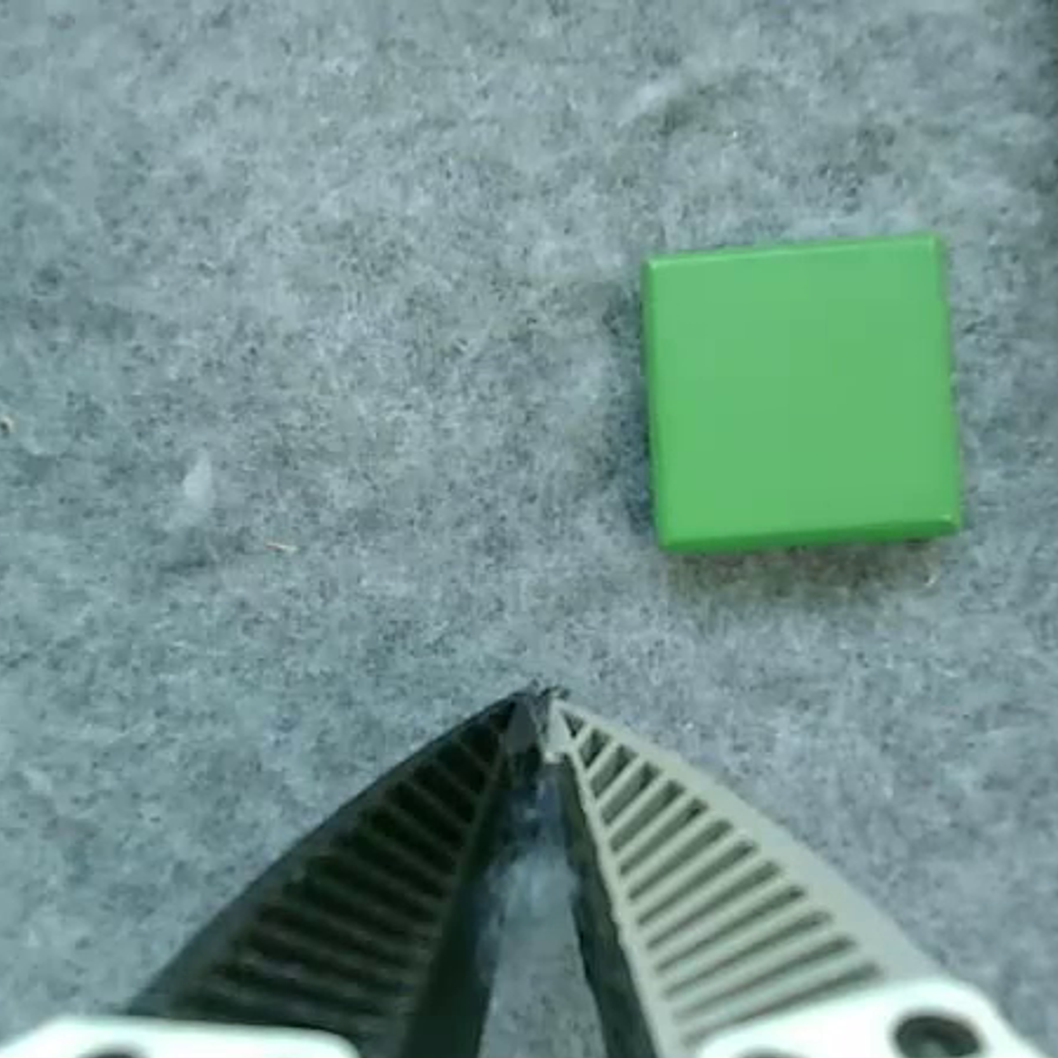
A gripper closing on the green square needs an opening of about thirty-four millimetres.
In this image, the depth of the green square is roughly one hundred twenty-two millimetres.
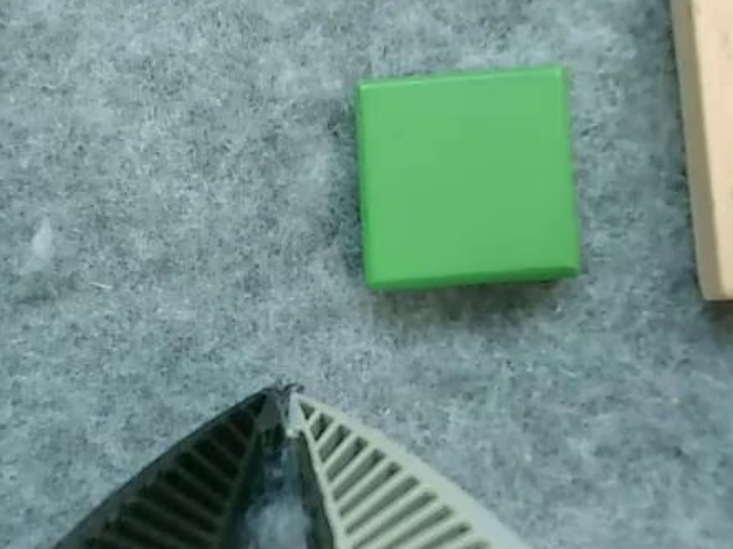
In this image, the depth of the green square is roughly one hundred twenty-two millimetres.
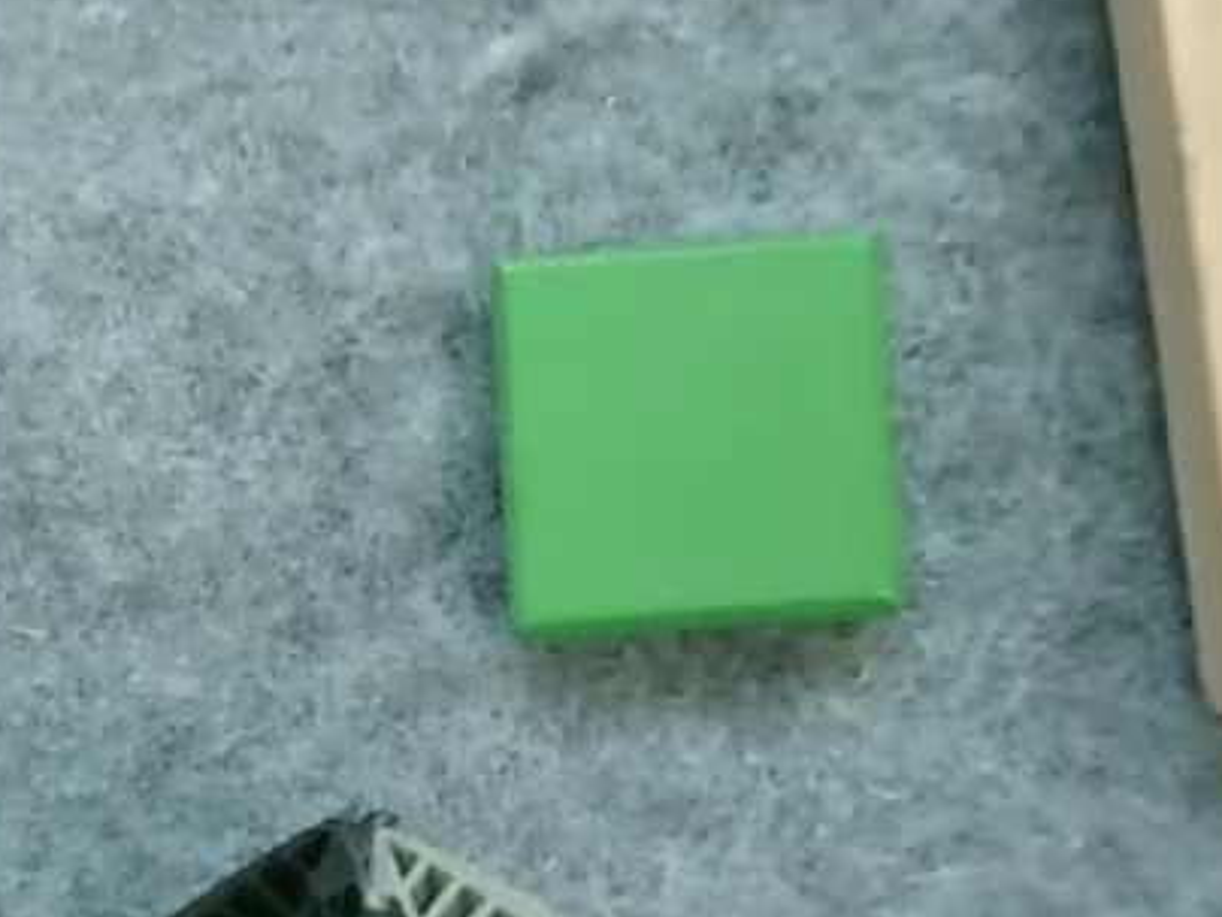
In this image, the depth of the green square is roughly one hundred twenty-two millimetres.
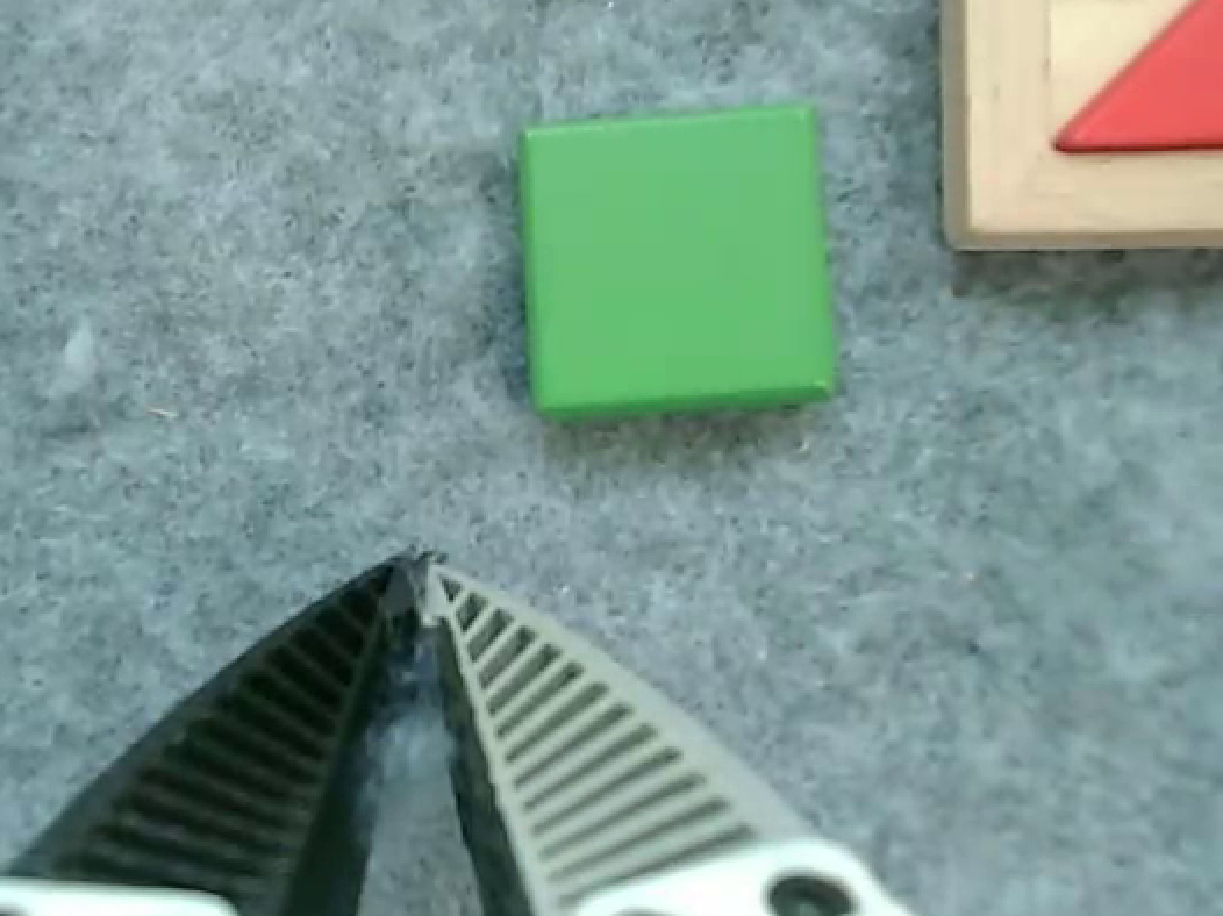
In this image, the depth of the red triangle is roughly one hundred seventeen millimetres.
